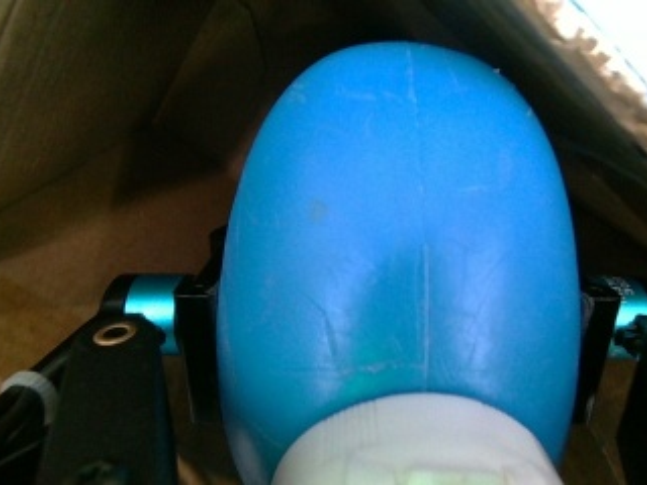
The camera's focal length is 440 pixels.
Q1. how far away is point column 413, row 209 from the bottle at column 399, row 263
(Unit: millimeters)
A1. Approx. 9mm.

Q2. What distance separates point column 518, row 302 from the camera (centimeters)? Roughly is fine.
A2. Approx. 7cm.

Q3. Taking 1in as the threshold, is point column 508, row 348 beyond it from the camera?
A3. Yes.

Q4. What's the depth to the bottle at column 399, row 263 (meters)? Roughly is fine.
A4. Approx. 0.07m.

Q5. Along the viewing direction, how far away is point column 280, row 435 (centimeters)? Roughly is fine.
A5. Approx. 7cm.

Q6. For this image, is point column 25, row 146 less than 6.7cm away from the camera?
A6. No.

